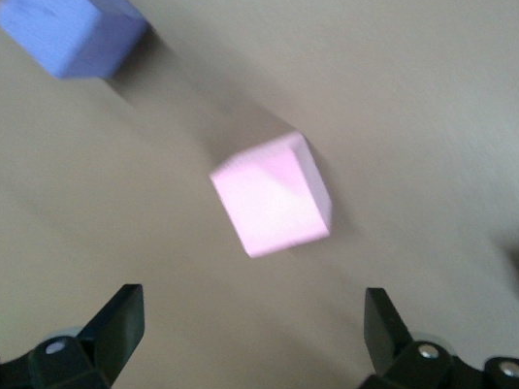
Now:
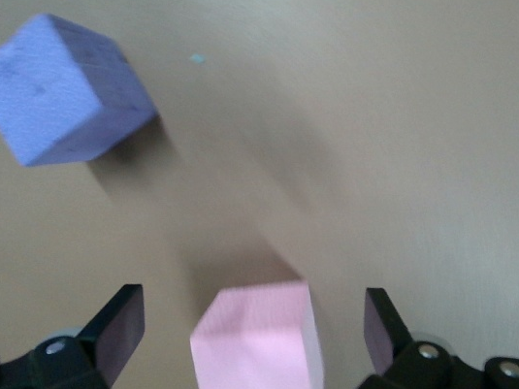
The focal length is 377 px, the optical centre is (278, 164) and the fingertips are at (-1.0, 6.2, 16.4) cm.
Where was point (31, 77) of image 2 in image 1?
out of view
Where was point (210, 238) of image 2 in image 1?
[216, 114]
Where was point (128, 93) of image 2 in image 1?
[119, 6]
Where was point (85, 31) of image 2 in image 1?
out of view
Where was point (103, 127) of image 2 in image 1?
[107, 36]
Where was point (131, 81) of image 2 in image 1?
out of view
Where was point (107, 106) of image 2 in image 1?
[104, 13]
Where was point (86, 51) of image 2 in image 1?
out of view
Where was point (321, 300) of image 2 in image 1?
[320, 149]
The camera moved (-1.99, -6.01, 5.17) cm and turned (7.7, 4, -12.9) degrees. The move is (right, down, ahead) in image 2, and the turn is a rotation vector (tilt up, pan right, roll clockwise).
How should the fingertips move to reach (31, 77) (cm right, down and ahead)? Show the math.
Match in image 1: out of view, so can't triangulate
Depth ≈ 17.7 cm
Right of the camera = (x - centre x) · depth / focal length = (31 - 278) · 17.7 / 377 = -11.6 cm
Down from the camera = (y - centre y) · depth / focal length = (77 - 164) · 17.7 / 377 = -4.1 cm
Offset = (right, down, depth) - fingertips = (-11.6, -4.1, 17.7) - (-1.0, 6.2, 16.4) = (-10.6, -10.3, 1.3) cm
Is that point where the fingertips would close? no
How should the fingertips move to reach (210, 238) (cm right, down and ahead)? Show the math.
Match in image 1: (216, 114)
Lens distortion: small
With the camera's turn undone = (216, 114) rotated by (-7.7, -4, 12.9) degrees = (197, 149)
Parallax in y = 149 - 238 = -89 px
Pixels from centre = 149 - 164 = -15 px
Depth = (focal length · move down - pixels from centre · move ahead) / parallax = (377 · (-6.01) - (-15) · 5.17) / (-89) = (-2265.77 - (-77.55)) / (-89) = -2188.22 / (-89) = 24.6 cm
Right of the camera = (x - centre x) · depth / focal length = (210 - 278) · 24.6 / 377 = -4.4 cm
Down from the camera = (y - centre y) · depth / focal length = (238 - 164) · 24.6 / 377 = 4.8 cm
Offset = (right, down, depth) - fingertips = (-4.4, 4.8, 24.6) - (-1.0, 6.2, 16.4) = (-3.4, -1.4, 8.2) cm
Is that point where the fingertips would close? no
